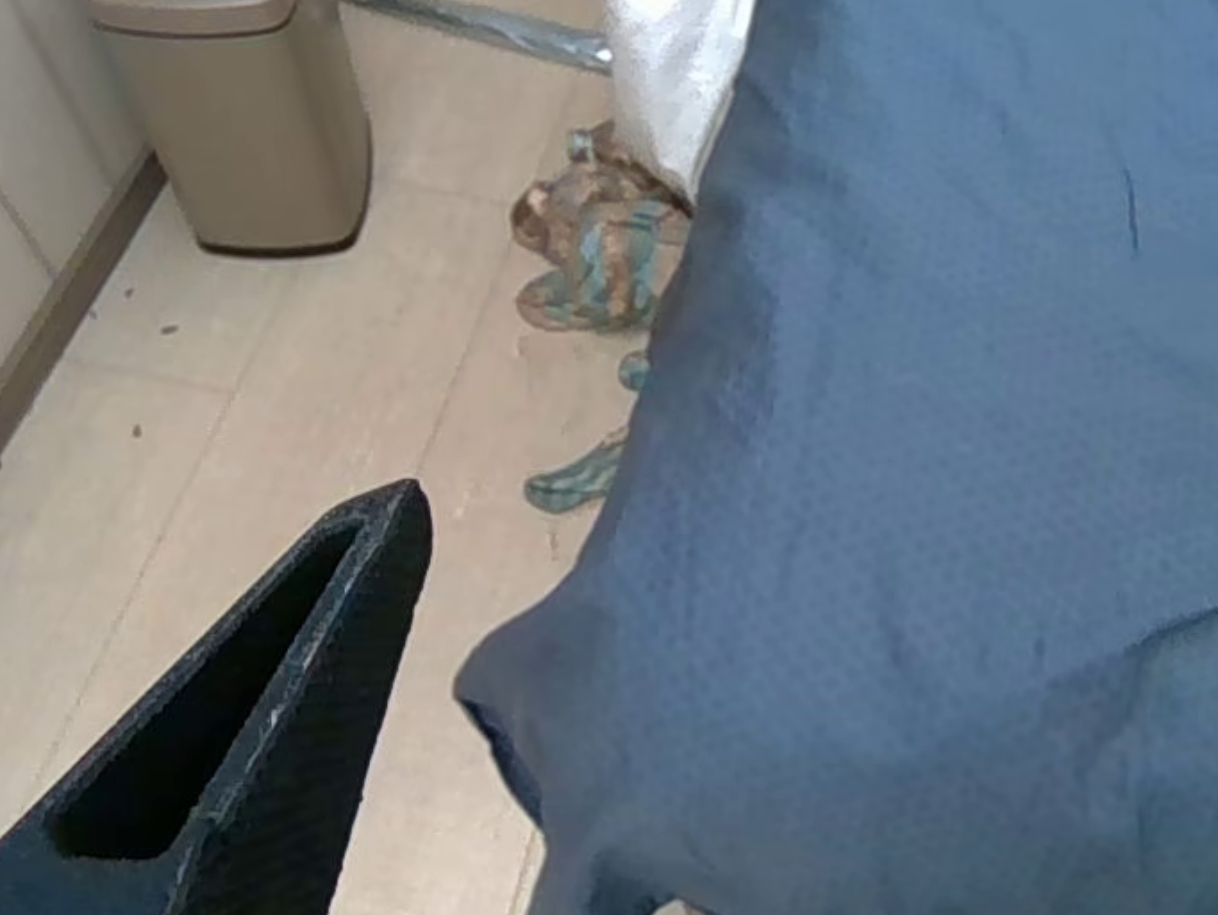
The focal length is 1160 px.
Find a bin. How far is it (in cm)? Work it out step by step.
Pixel: (229, 59)
Opposite edges: (133, 98), (346, 44)
Span in the image = sqrt((346 - 133)^2 + (98 - 44)^2) = 220 px
Real span ≈ 19.6 cm
Depth = focal length * real span / span in the image = 1160 * 19.6 / 220 = 103.3 cm
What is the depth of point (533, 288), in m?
1.23
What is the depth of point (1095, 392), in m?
0.43
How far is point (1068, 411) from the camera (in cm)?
42.1
